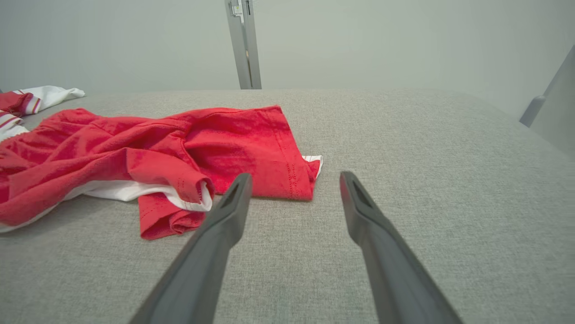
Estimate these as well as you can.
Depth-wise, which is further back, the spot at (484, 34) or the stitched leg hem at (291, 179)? the spot at (484, 34)
